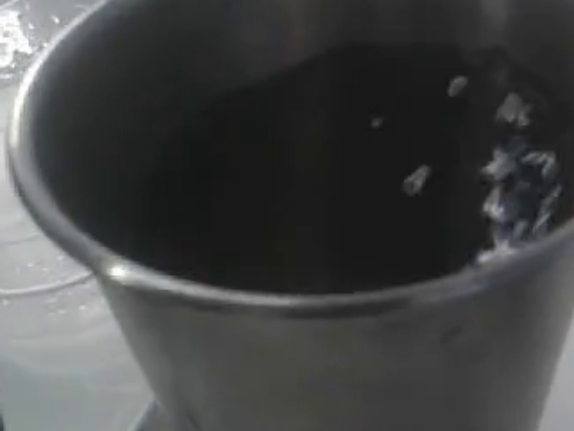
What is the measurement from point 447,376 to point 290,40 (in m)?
0.082

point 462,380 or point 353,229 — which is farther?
point 353,229

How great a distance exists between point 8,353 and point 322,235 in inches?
4.59

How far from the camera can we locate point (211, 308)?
0.097m

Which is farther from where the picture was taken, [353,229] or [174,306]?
[353,229]

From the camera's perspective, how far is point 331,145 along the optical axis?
174 mm

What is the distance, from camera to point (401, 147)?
0.168m

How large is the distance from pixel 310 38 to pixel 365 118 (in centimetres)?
1.8

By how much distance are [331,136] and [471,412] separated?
72 millimetres

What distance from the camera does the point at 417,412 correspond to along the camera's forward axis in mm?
111

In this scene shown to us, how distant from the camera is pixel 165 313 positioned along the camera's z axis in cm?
10.3

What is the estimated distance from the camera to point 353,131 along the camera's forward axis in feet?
0.561

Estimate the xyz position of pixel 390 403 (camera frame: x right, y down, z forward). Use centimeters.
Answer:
(1.3, 2.3, 10.8)

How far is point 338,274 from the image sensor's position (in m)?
0.185

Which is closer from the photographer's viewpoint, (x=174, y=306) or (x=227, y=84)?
(x=174, y=306)

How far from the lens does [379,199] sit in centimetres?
17.5

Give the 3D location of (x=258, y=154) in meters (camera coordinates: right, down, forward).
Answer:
(-0.006, -0.012, 0.174)

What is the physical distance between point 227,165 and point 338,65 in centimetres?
2.9

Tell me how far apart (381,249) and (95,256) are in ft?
0.285

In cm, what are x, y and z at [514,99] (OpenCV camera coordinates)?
(3.9, -2.0, 14.7)

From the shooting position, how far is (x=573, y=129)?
13.4cm
